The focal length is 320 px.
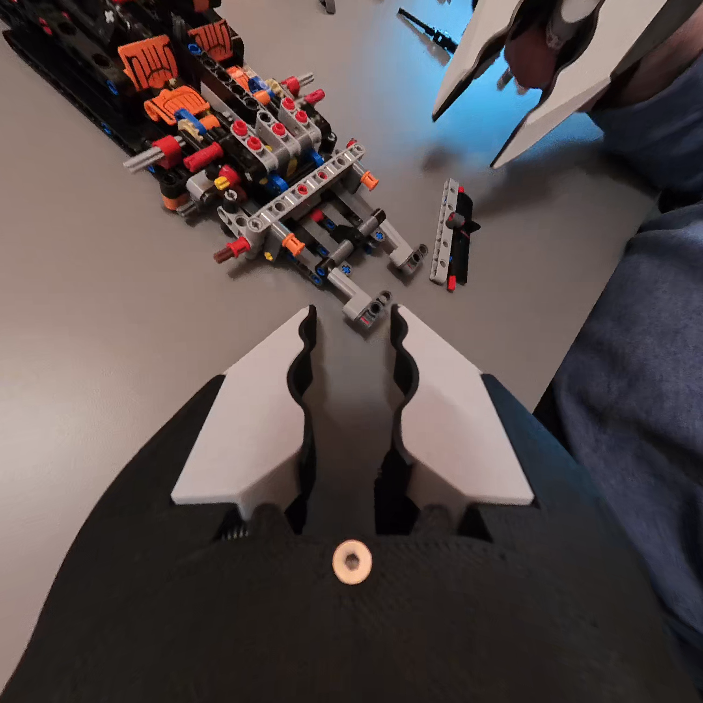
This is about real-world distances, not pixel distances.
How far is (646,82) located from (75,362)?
1.388 ft

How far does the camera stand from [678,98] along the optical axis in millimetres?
248

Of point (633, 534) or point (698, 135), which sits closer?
point (633, 534)

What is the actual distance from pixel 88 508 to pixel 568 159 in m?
0.451

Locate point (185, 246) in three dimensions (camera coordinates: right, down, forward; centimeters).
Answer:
(-7.8, -5.0, 14.8)

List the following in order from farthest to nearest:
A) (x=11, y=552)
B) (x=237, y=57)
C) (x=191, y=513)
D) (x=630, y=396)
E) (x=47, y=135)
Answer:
(x=630, y=396), (x=237, y=57), (x=47, y=135), (x=11, y=552), (x=191, y=513)

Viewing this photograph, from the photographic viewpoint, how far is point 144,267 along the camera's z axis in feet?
0.456

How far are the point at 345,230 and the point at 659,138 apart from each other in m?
0.330

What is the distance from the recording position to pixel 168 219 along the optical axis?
148 millimetres

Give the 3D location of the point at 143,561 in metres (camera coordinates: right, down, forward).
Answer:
(-0.034, 0.035, 0.054)

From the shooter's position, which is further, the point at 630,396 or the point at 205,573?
the point at 630,396

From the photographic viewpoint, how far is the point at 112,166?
14.4 cm

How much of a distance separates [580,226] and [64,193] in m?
0.378

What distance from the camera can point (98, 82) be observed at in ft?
0.440

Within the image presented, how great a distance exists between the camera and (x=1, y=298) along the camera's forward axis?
118mm

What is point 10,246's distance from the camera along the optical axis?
0.402ft

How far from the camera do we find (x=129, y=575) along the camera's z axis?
0.053 meters

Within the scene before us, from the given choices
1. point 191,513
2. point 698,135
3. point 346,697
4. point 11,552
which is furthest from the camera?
point 698,135

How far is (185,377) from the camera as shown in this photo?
0.445ft

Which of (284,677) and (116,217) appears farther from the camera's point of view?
(116,217)

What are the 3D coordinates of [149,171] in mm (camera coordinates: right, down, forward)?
(-95, -85, 148)

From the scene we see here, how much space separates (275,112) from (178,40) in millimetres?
45

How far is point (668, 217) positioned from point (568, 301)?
0.159m
